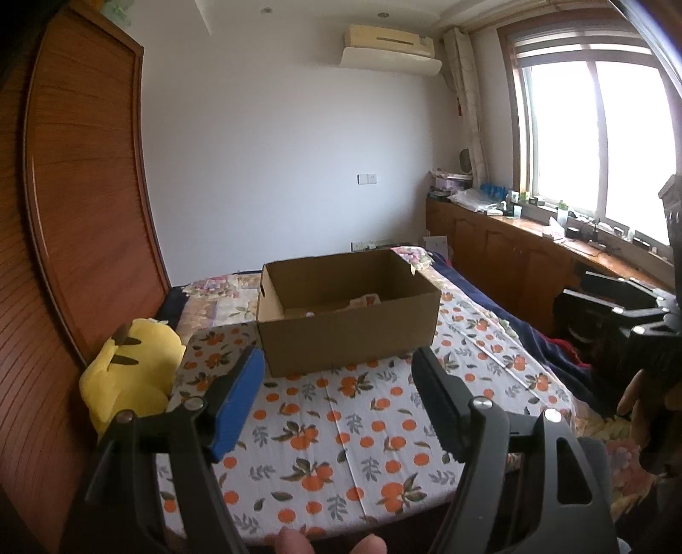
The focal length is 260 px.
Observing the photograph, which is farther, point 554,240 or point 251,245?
point 251,245

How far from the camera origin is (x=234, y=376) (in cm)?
9.4

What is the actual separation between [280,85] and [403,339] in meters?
2.095

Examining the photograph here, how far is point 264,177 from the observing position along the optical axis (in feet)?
6.246

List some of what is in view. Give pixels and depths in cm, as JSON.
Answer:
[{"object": "open brown cardboard box", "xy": [347, 333], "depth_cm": 40.8}, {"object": "bed", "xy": [341, 429], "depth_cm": 32.8}]

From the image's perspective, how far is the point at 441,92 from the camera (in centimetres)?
185.6

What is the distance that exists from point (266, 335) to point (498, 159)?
2.209 meters

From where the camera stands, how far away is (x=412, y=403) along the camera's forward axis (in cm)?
36.0

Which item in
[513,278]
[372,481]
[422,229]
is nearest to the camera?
[372,481]

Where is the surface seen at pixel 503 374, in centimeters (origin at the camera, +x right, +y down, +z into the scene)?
(29.4, 16.3, 37.9)

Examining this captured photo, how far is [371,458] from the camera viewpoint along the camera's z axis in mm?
282

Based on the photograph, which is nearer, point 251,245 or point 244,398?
point 244,398

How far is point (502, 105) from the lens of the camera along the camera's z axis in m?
1.408

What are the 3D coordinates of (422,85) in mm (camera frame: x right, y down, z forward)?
(769, -1807, 1803)

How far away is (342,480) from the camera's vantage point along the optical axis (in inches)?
10.03

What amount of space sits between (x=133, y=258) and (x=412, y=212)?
2.215 metres

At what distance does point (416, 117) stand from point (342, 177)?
909 millimetres

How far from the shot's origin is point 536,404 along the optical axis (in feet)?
0.994
